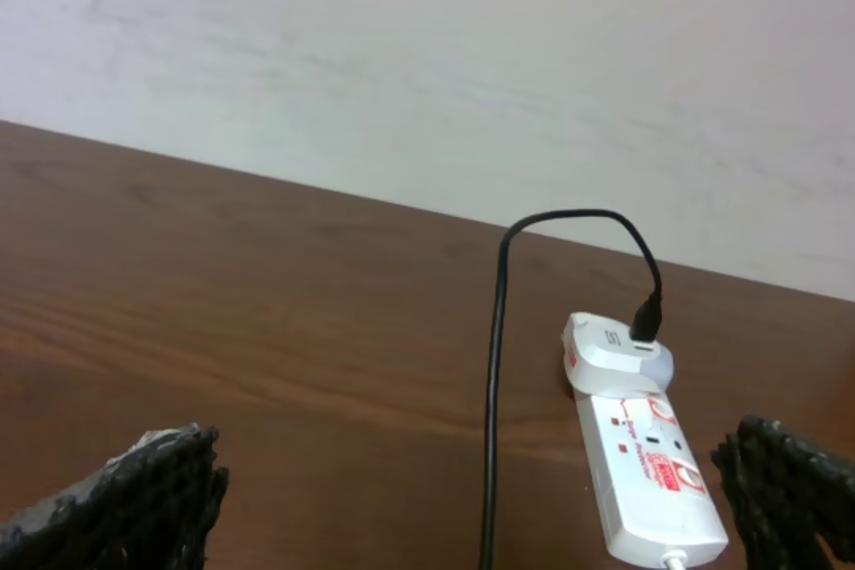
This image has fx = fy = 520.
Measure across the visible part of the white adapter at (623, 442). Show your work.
Actual size ~ 6.5 cm
Edges: (587, 451), (680, 429)
Apparent size = sqrt((680 - 587)**2 + (451 - 429)**2) = 96 px
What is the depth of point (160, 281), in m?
0.405
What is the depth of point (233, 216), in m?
0.521
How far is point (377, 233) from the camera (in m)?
0.548
